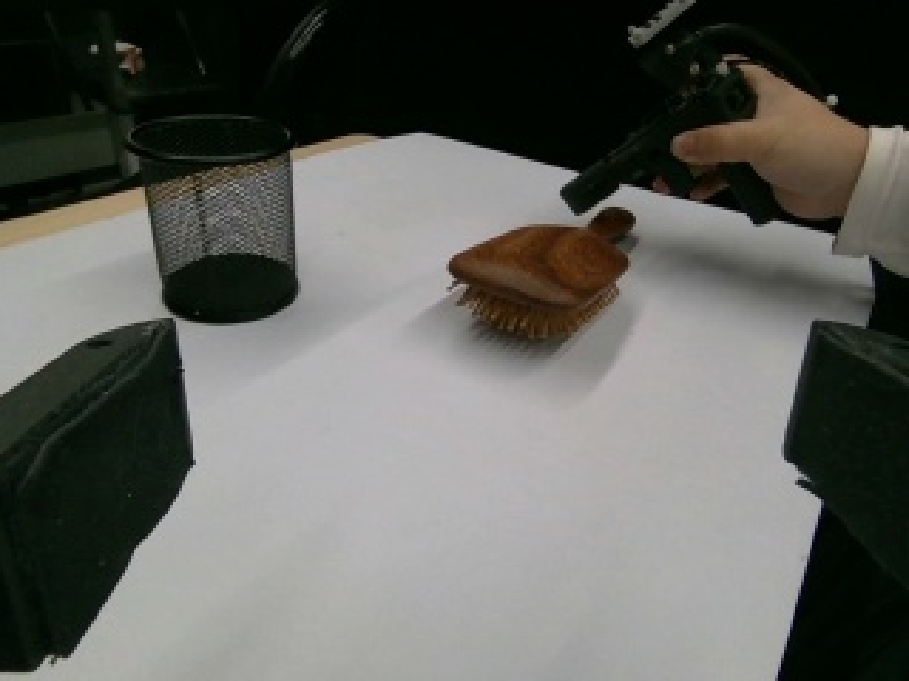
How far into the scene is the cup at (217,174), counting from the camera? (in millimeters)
315 mm
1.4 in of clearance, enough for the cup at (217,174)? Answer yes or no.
No
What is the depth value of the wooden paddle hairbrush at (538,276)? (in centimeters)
33.1 cm
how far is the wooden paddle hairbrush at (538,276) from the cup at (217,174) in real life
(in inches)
6.9 in
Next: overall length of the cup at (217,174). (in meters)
0.126 m
